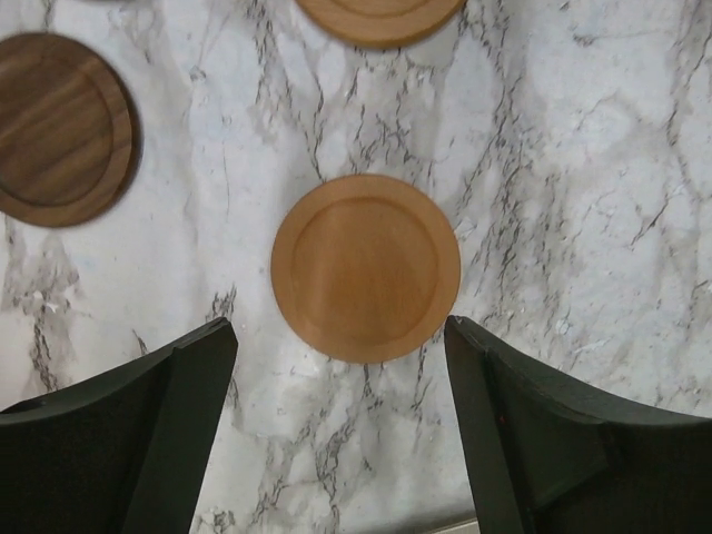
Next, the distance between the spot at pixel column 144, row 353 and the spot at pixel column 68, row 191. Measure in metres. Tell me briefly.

roughly 0.087 meters

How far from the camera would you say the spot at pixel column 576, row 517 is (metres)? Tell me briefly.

It's roughly 0.067 meters from the lens.

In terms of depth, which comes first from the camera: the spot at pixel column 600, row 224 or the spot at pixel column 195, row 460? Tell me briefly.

the spot at pixel column 195, row 460

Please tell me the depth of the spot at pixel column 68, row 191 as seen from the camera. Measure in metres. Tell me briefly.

Roughly 0.208 meters.

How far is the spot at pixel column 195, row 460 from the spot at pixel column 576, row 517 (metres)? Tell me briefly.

Looks like 0.091 meters.

